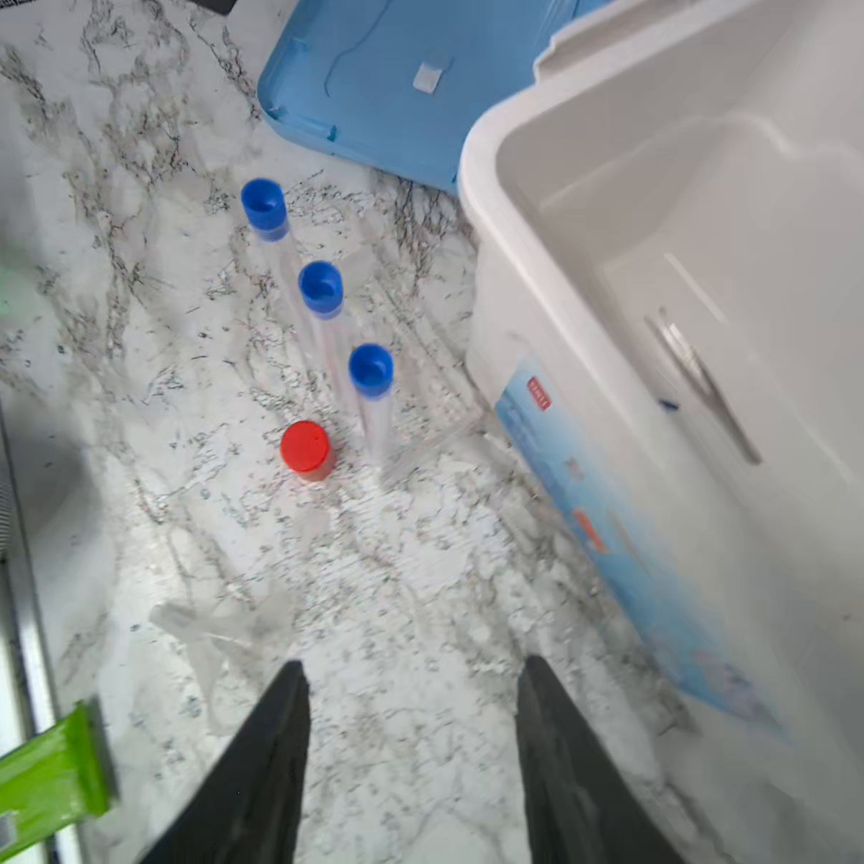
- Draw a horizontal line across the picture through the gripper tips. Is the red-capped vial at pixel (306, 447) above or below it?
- Above.
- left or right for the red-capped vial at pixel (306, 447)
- Left.
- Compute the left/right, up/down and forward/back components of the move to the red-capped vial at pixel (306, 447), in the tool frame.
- Left by 55 mm, then down by 57 mm, then forward by 185 mm.
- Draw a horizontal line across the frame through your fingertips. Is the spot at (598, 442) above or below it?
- Above.
